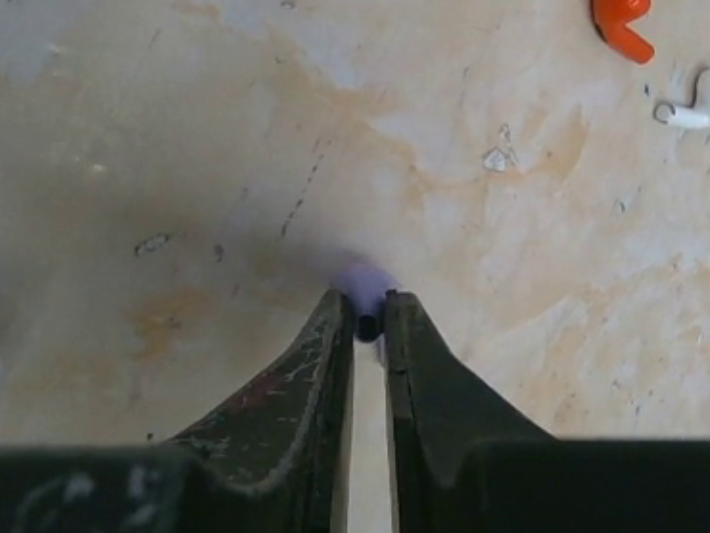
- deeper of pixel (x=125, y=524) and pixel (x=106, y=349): Pixel (x=106, y=349)
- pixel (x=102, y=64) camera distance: 0.118 metres
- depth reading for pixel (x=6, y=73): 0.111 metres
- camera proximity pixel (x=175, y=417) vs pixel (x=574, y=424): Pixel (x=175, y=417)
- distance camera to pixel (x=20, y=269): 0.120 metres
